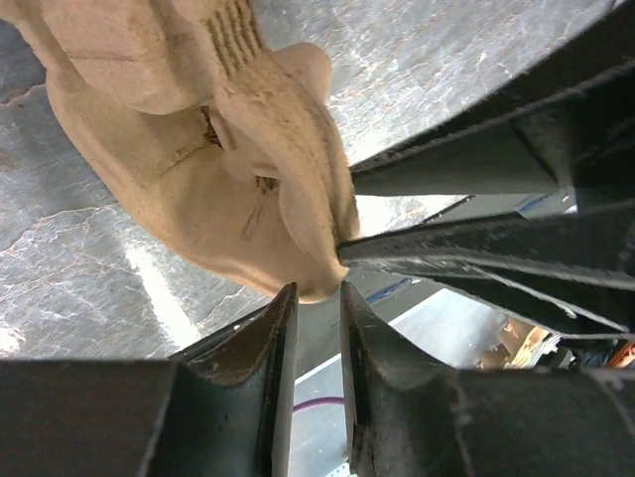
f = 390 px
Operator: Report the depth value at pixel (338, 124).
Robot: 0.219m
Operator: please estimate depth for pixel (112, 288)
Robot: 0.204m
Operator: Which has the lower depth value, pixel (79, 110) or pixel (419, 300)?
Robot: Pixel (79, 110)
